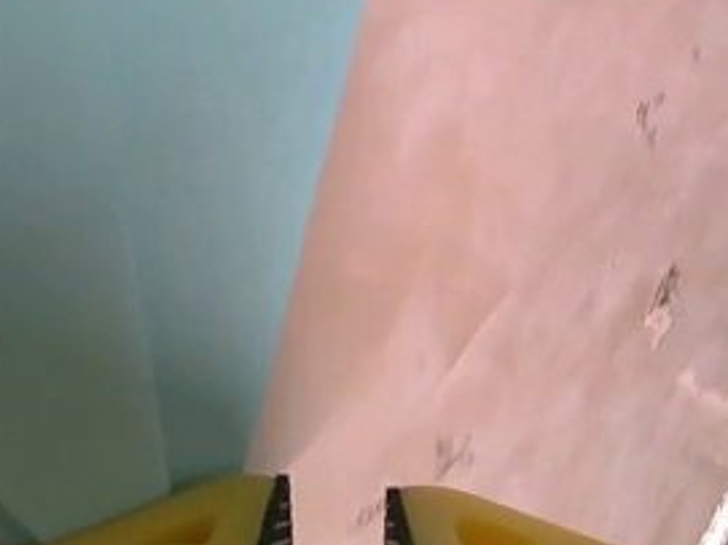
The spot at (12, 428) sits seventy-five millimetres from the camera.
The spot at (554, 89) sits one hundred twenty-five millimetres from the camera.
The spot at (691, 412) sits two hundred twelve millimetres from the camera.
